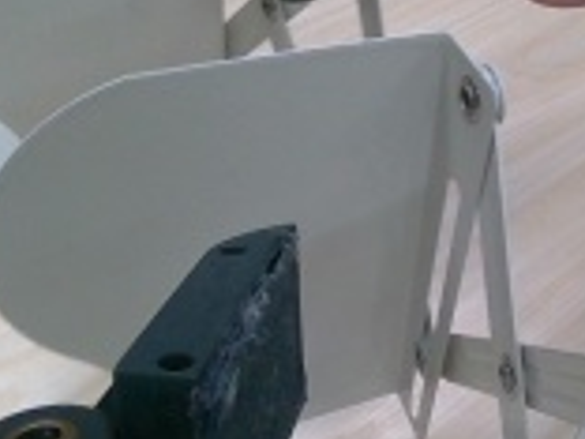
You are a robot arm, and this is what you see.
Q1. Give me the range from the camera to the point at [376, 403]. Answer in millimeters.
A1. Around 285 mm

Q2. Depth estimate for the point at [448, 136], please. Answer in millimeters.
A2. Around 191 mm

Q3. So how far away from us is the point at [343, 39] in this picture in millimeters?
A3. Around 442 mm

Q4. farther from camera: the point at [129, 384] or the point at [358, 114]?
A4. The point at [358, 114]

Q5. Compute the depth of the point at [196, 174] in camera coordinates. Answer in millimeters.
A5. Around 186 mm

Q6. Range to the point at [421, 196] in millimeters?
A6. Around 206 mm

